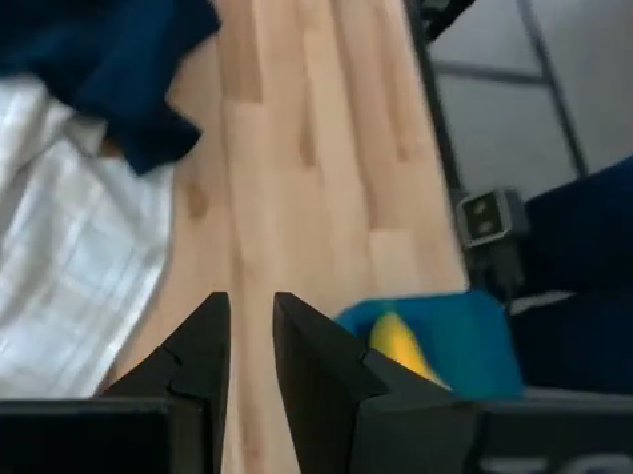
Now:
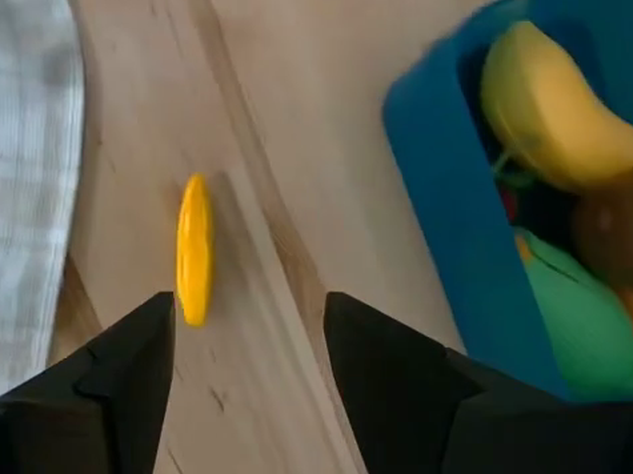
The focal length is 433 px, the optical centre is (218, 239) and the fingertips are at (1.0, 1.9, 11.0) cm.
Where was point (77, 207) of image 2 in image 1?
[130, 334]
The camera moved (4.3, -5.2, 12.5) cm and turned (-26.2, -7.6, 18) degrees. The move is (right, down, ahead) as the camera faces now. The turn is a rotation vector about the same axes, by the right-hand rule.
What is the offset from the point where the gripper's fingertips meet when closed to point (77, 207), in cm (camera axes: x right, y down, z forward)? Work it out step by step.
In image 1: (130, 334)
Lens distortion: small
With the camera's turn undone = (130, 334) rotated by (26.2, 7.6, -18) degrees = (191, 149)
Shift in x = 191 − 77 = 114 px
Pixels from centre = 191 − 218 = -27 px
Depth = (focal length × move right − pixels from centre × move ahead) / shift = (433 × 4.3 − (-27) × 12.5) / 114 = (1861.9 − (-337.5)) / 114 = 2199.4 / 114 = 19.3 cm
Right of the camera = (x − centre x) × depth / focal length = (77 − 218) × 19.3 / 433 = -6.3 cm
Down from the camera = (y − centre y) × depth / focal length = (207 − 239) × 19.3 / 433 = -1.4 cm
From the fingertips = (right, down, depth) − fingertips = (-6.3, -1.4, 19.3) − (1.0, 1.9, 11.0) = (-7.3, -3.3, 8.3) cm
Would the fingertips close on that exact spot? no
